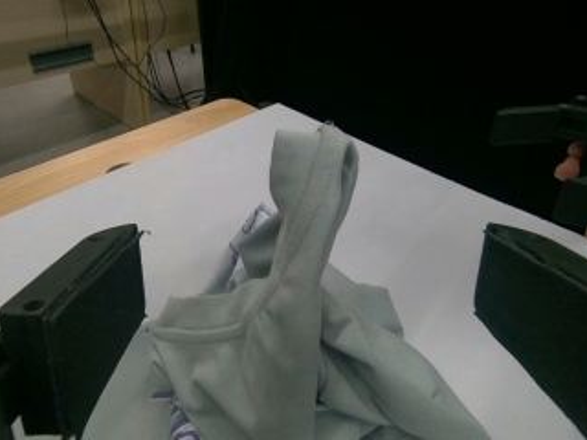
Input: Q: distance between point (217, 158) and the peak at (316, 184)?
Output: 13.1 in
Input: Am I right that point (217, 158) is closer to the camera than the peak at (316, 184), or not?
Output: No
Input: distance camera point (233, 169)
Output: 17.6 in
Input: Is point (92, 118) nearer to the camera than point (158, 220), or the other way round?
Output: Point (158, 220)
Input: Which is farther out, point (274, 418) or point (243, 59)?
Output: Point (243, 59)
